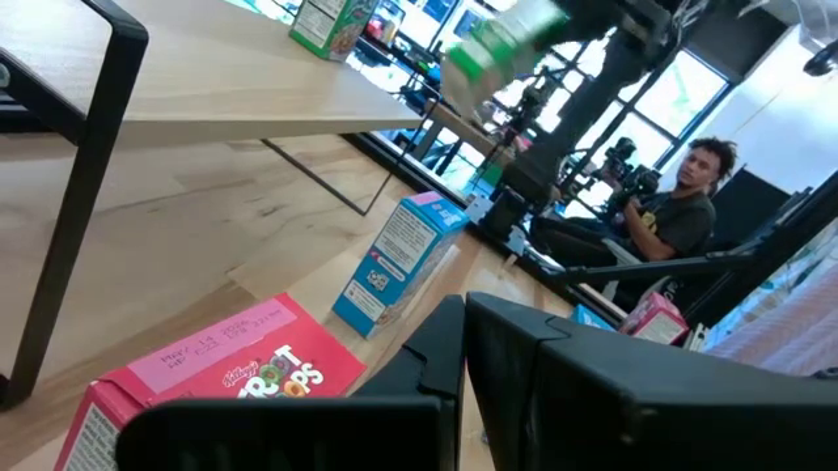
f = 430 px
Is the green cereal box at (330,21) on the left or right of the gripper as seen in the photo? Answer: left
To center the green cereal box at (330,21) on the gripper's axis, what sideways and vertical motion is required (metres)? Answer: left by 0.10m / up by 0.12m
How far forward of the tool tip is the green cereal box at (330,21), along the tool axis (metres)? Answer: approx. 0.37m
